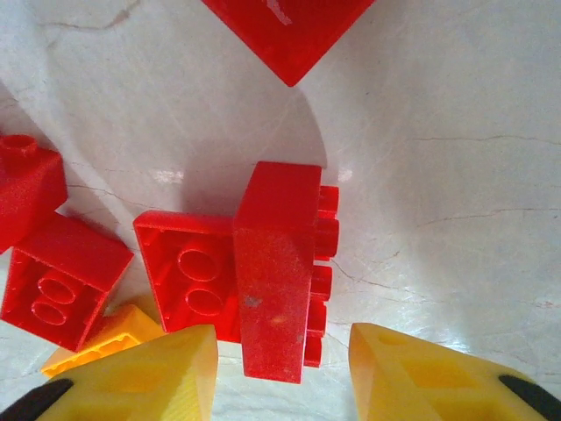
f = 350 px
[request] Which side would I find the flat red brick near (x=188, y=281) on relative to my fingers, left or right?
[a] right
[b] left
[reply] b
[request] Which side would I find the orange brick near (x=101, y=342) on relative to my fingers, left or right?
[a] left
[b] right
[reply] a
[request] Would the hand remain short of the flat red brick near (x=188, y=281) following a 4.4 cm forward move along its axis?
[a] No
[b] Yes
[reply] a
[request] Depth of the orange brick near (x=101, y=342) from the viewer?
[a] 4.9 cm
[b] 8.0 cm
[c] 13.0 cm
[d] 3.0 cm
[reply] c
